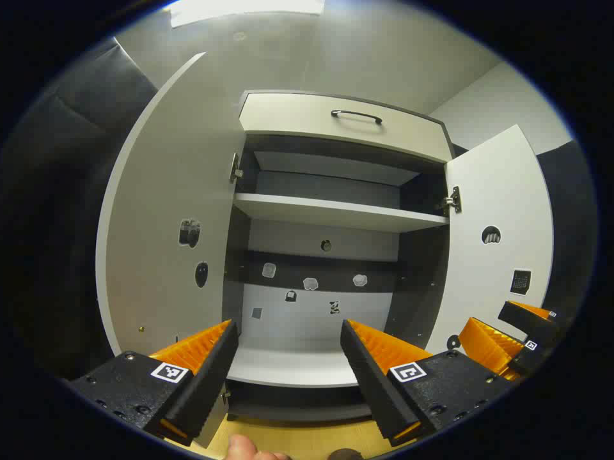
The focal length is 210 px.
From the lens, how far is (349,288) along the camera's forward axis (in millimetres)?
430

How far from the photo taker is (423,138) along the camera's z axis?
0.282 m

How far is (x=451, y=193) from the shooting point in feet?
0.892

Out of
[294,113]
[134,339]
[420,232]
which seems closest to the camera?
[134,339]

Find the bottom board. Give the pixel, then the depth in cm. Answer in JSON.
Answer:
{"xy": [297, 365], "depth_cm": 31.2}

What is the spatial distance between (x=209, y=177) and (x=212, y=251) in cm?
8.6

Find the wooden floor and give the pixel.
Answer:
(302, 441)

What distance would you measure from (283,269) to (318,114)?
0.338 metres

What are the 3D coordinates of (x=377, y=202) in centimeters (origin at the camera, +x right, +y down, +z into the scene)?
(17.0, -7.4, 46.6)

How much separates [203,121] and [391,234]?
440mm

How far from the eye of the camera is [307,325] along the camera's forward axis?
1.364ft

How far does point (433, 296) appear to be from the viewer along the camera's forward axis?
29.2 cm

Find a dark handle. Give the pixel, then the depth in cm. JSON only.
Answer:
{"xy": [358, 114], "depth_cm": 26.2}

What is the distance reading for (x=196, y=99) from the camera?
0.353 feet

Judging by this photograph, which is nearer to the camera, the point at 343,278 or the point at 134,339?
the point at 134,339

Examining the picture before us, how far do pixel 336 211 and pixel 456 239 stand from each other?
199 millimetres

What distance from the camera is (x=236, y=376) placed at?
0.243 meters

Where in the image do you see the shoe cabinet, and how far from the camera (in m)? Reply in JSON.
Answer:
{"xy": [338, 211], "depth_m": 0.284}

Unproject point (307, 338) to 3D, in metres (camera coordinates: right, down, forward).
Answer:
(0.007, 0.284, 0.410)

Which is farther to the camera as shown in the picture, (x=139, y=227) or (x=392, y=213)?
(x=392, y=213)

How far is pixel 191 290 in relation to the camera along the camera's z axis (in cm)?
14.8
